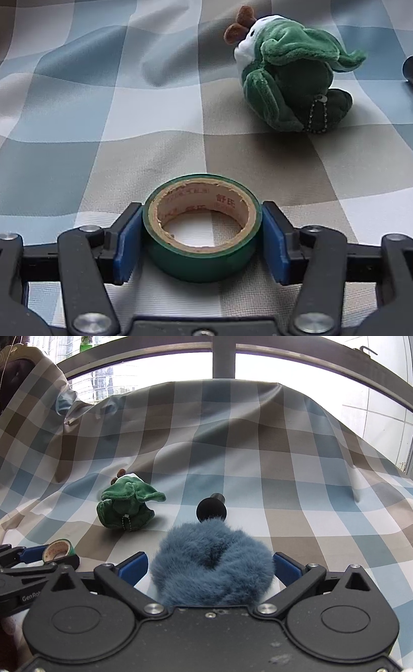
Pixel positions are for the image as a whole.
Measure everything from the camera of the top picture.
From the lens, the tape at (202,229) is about 15.6 centimeters away.
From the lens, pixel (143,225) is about 14.1 centimeters away.
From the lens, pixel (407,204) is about 16.8 centimeters away.
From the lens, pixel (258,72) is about 20.1 centimeters away.
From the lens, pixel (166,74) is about 27.1 centimeters away.
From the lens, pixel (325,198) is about 17.5 centimeters away.
